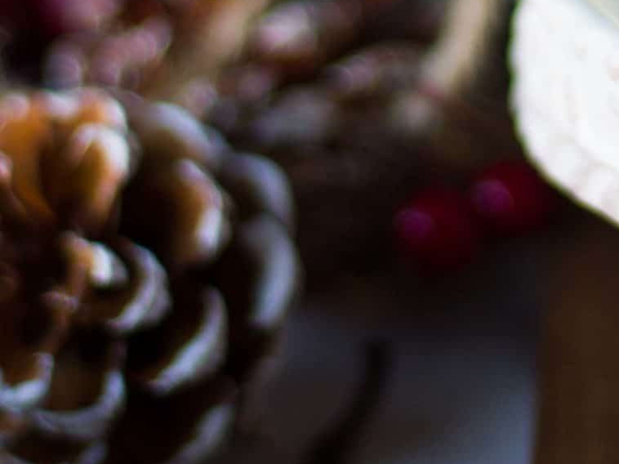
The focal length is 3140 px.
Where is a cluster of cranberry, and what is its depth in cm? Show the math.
Pixel: (472, 216)
Opposite edges: (398, 247), (547, 185)
Size in the image = sqrt((547 - 398)^2 + (247 - 185)^2) = 161 px
True size: about 2.0 cm
Depth = focal length * true size / size in the image = 3140 * 2.0 / 161 = 39.0 cm
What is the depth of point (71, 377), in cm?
33.7
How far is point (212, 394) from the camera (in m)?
0.346
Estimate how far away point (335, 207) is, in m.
0.378
